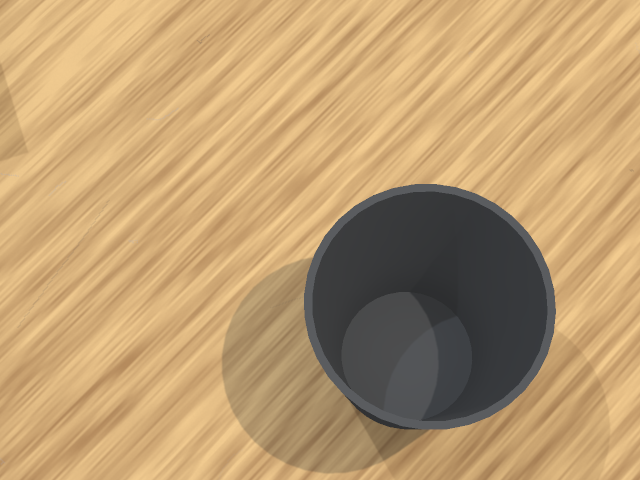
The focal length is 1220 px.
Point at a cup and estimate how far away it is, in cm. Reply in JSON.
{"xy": [429, 307], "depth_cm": 54.2}
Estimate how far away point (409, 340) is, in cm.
53.8
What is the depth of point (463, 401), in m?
0.507
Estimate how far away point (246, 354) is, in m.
0.539
